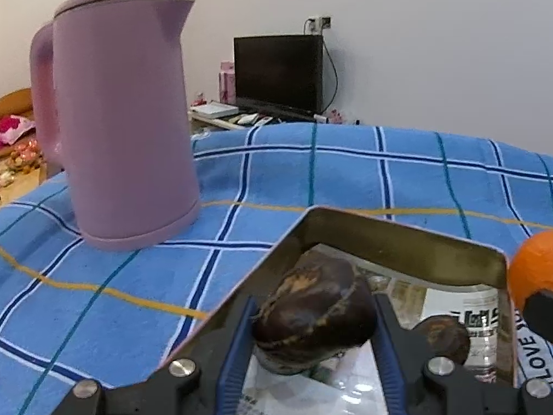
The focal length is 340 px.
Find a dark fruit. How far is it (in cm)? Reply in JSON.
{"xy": [314, 310], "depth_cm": 9.6}
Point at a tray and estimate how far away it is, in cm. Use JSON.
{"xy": [392, 236], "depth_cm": 24.0}
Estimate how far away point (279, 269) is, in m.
0.22
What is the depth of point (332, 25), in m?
1.62
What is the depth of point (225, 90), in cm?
228.3
